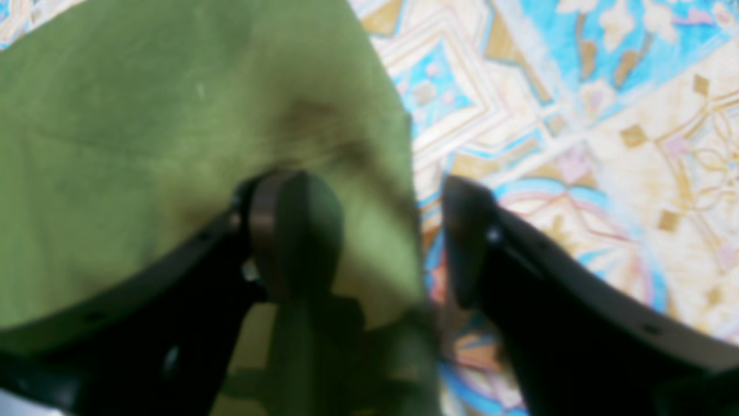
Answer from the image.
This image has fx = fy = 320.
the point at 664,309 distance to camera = 4.3 in
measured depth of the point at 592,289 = 2.4 in
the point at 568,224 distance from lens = 4.4 in
